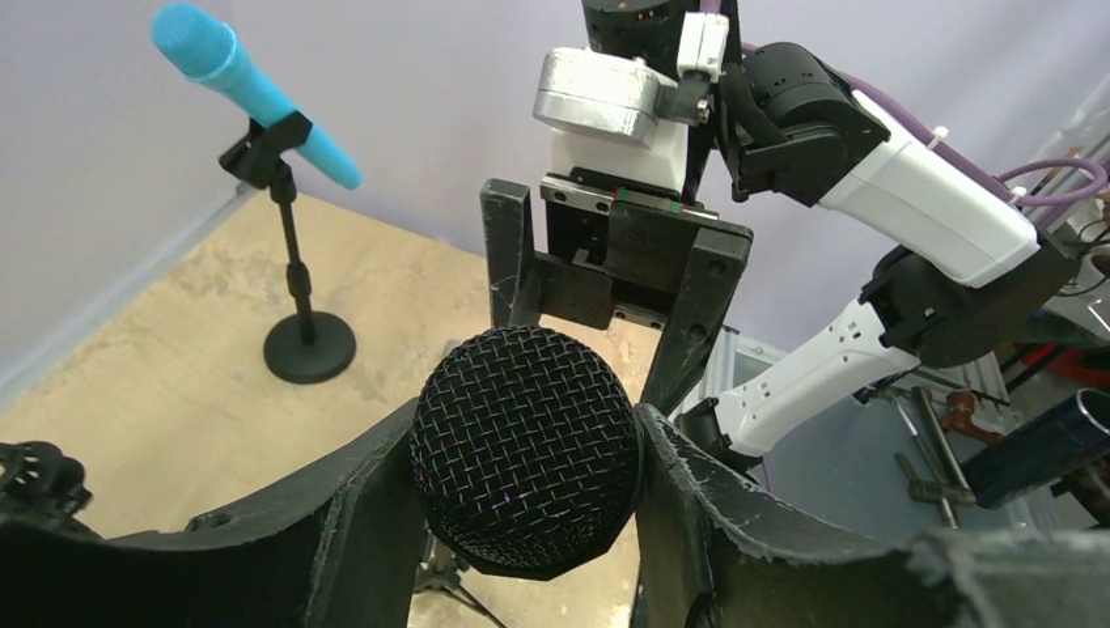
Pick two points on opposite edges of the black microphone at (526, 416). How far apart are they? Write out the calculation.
Physical size ≈ 5.1 cm
Edges: (526, 327), (526, 578)
Apparent size = 578 − 327 = 251 px
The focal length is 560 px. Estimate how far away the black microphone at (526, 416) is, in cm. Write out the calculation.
Distance from the camera = focal length × physical size ÷ apparent size = 560 × 5.1 ÷ 251 = 11.4 cm
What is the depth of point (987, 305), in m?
0.407
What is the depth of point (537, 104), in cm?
20.4
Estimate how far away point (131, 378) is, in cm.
64.5
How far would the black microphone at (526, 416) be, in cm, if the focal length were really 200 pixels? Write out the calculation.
Distance from the camera = focal length × physical size ÷ apparent size = 200 × 5.1 ÷ 251 = 4.1 cm
